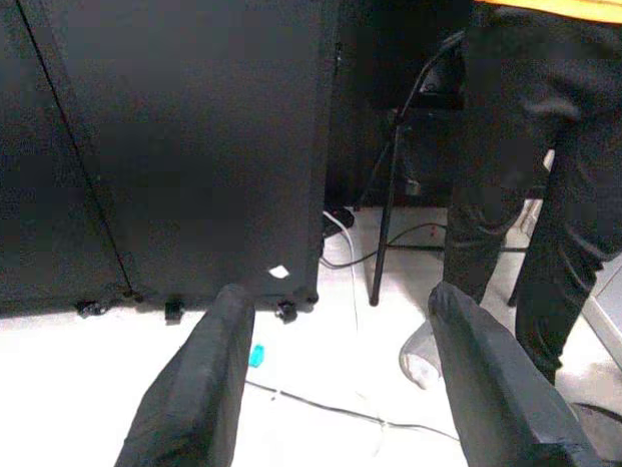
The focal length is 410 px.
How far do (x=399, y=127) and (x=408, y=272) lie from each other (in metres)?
0.47

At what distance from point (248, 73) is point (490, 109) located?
37.3 cm

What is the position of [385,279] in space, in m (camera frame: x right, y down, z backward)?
(0.210, 0.129, -1.158)

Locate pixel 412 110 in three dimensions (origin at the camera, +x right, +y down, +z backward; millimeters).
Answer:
(254, -308, -1027)

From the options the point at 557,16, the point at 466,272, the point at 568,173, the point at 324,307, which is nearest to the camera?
the point at 557,16

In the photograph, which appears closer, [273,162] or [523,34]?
[523,34]

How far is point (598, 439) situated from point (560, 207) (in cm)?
49.9

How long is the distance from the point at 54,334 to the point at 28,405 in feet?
0.54

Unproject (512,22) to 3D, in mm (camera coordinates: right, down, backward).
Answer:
(280, -294, -567)

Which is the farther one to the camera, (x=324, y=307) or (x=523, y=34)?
(x=324, y=307)

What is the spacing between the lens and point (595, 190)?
0.64 metres

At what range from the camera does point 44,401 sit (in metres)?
0.84

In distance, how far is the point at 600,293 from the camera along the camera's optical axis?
1.08m

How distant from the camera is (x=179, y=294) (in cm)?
94.7

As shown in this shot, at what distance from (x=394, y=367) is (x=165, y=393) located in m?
0.96

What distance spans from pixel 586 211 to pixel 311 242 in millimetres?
492

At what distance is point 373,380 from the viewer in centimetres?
93.0

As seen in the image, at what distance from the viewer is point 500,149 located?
0.64 meters

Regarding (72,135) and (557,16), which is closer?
(557,16)

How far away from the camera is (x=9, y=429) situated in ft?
2.61

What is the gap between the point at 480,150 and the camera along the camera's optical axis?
2.203ft

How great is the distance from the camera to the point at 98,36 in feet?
1.88

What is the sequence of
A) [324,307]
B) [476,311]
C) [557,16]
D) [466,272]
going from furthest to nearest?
[324,307]
[466,272]
[557,16]
[476,311]
